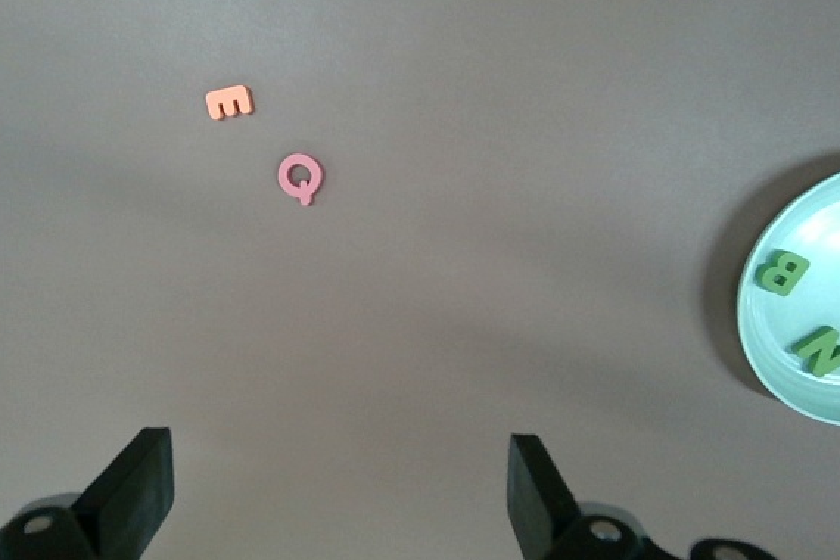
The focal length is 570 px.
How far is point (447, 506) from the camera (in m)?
0.488
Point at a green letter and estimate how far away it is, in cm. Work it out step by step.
Location: (787, 267)
Opposite edges: (768, 289), (793, 253)
Apparent size = √((793 − 768)² + (289 − 253)²) = 44 px
Physical size ≈ 3.1 cm
Distance = focal length × physical size / apparent size = 570 × 3.1 / 44 = 40.2 cm
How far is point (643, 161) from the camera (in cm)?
41.2
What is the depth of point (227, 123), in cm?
43.2
